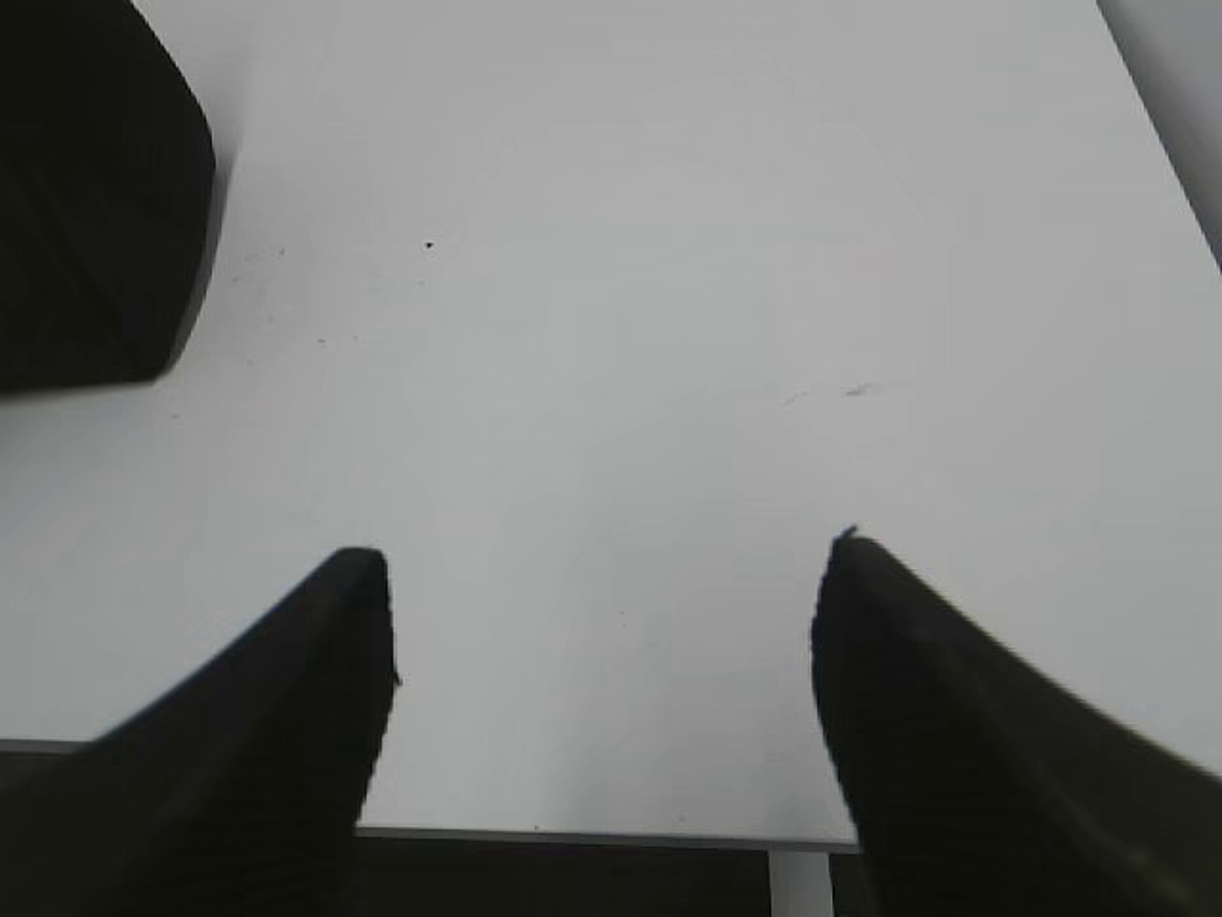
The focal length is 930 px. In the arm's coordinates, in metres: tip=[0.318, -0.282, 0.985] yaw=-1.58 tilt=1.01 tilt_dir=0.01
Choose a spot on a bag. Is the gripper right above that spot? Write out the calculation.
Bag: pixel (88, 193)
Going straight down, the gripper lands at: (620, 877)
Error right in the image: about -0.202 m
Error up in the image: about 0.238 m
Image right, in the arm's axes = (cos(yaw), sin(yaw)) = (cos(-1.58), sin(-1.58)) = (-0.009, -1.000)
Image up, in the arm's axes = (-sin(yaw), cos(yaw)) = (1.000, -0.009)
Move = error right * image right + error up * image up = -0.202 * (-0.009, -1.000) + 0.238 * (1.000, -0.009) = (0.240, 0.200) m
New position = tip + move = (0.318, -0.282) + (0.240, 0.200) = (0.558, -0.082) m
Length of the move = sqrt(0.240^2 + 0.200^2) = 0.312 m
Lined up (within 0.02 m)? 0.312 >= 0.02, so no
